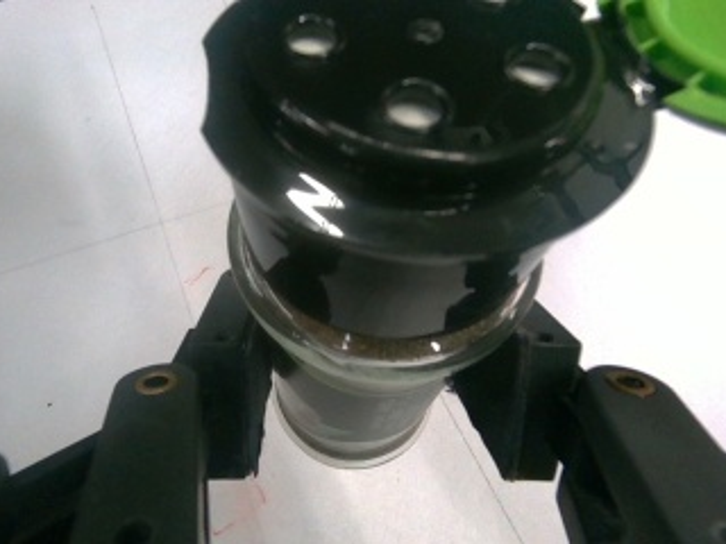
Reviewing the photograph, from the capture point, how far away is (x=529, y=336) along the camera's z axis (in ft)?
0.246

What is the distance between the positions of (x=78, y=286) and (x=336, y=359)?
0.737ft

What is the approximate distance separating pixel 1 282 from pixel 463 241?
0.272 metres

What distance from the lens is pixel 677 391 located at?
233mm

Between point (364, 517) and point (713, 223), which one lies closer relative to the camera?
point (364, 517)

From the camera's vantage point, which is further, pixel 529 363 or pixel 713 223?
pixel 713 223

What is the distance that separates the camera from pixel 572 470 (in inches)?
2.80

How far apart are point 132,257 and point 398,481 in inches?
6.66

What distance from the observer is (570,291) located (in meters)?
0.256

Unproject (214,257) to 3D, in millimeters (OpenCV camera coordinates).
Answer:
(-78, -8, 251)

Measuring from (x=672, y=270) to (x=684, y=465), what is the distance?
24.7 cm

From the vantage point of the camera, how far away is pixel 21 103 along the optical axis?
297mm

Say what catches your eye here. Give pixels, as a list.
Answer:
- small glass spice jar (370, 418)
- black shaker cap (404, 171)

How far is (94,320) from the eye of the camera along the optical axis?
22.7 centimetres

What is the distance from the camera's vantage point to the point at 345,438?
101 mm

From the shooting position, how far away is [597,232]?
10.89 inches

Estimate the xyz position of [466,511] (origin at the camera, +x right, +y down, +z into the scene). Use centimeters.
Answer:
(4.0, 9.5, 19.9)

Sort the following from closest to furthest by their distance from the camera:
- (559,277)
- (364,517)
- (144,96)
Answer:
(364,517)
(559,277)
(144,96)
